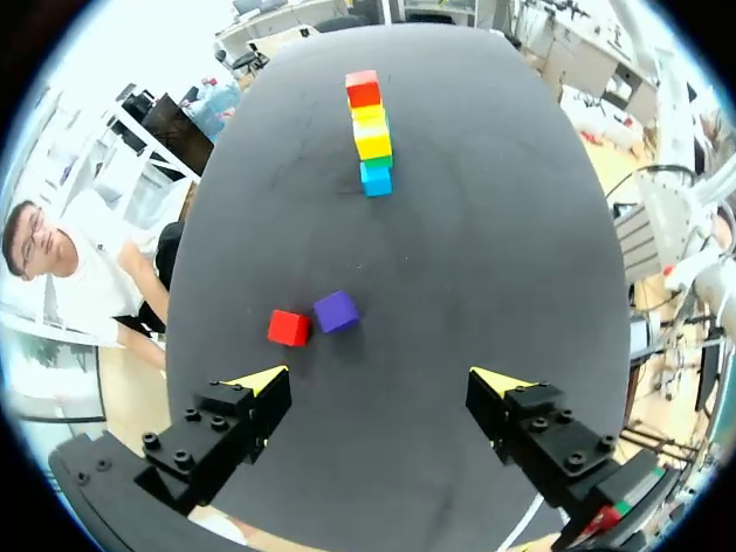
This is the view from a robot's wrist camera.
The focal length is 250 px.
Query: How long would a straight line from the point at (297, 289) to the point at (433, 356) be? (in cm) Answer in a sentence.
Result: It comes to 16.0 cm.
Query: What's the distance from my viewpoint to the point at (247, 104)? (in cm) Tell me briefly.
Result: 39.9 cm.
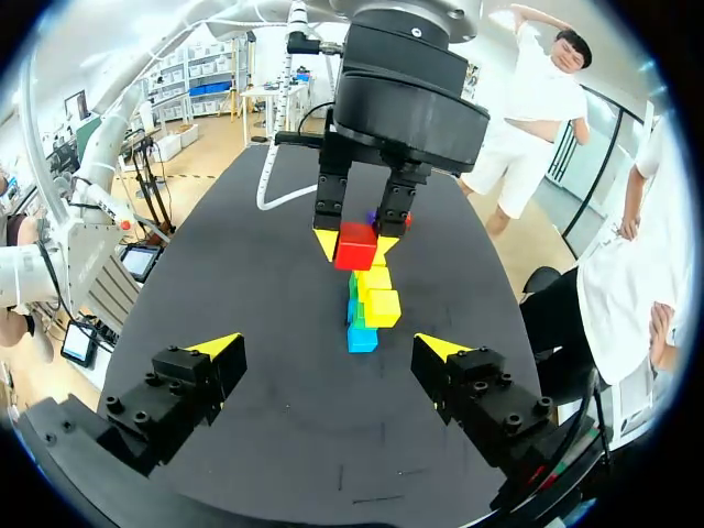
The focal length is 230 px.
Query: How long would a straight line from the point at (344, 123) to the point at (156, 308) be? (in cm) Answer in a sentence.
Result: It comes to 35.6 cm.
Query: What's the distance from my viewpoint to the point at (187, 397)? (in cm) Tell me briefly.
Result: 5.0 cm.
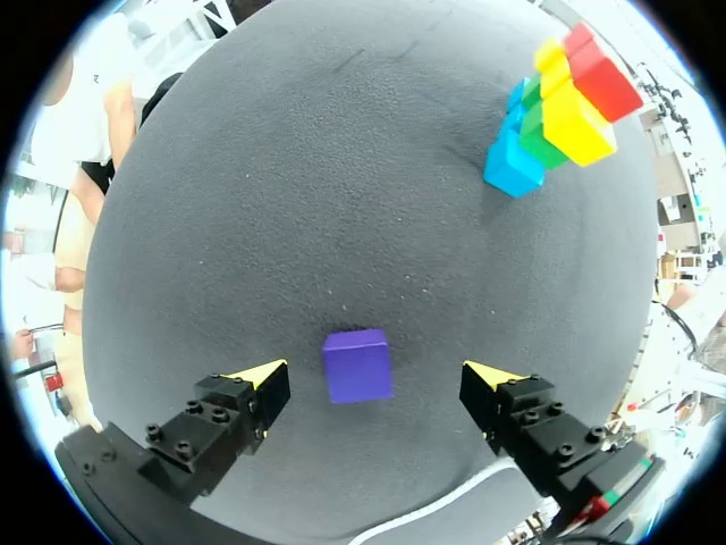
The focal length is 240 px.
Query: How long would a straight line from the point at (243, 183) to the point at (470, 318) be? (in cm) Answer in a sentence.
Result: It comes to 16.9 cm.
Query: What's the distance from my viewpoint to the point at (470, 318)? (in cm) Tell me briefly.
Result: 14.1 cm.
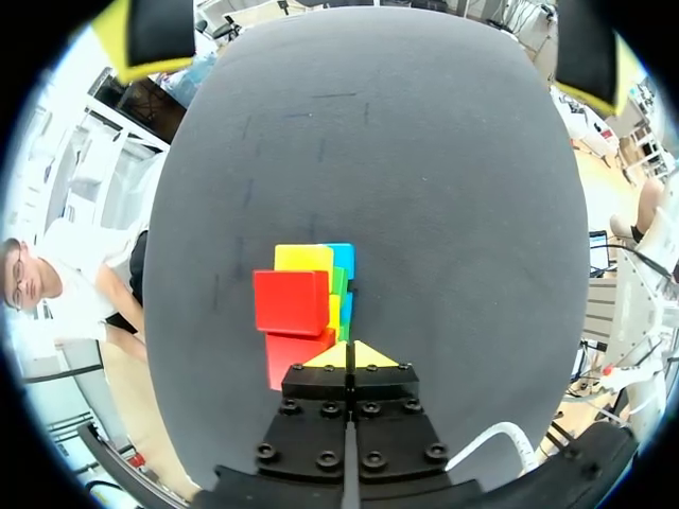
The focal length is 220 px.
Query: How long would a straight line from the point at (473, 389) to the point at (447, 97) be? (in cm) Answer in a sentence.
Result: It comes to 36.0 cm.
Query: What's the distance from my viewpoint to the point at (365, 190)? (in cm) Tell me briefly.
Result: 21.9 cm.
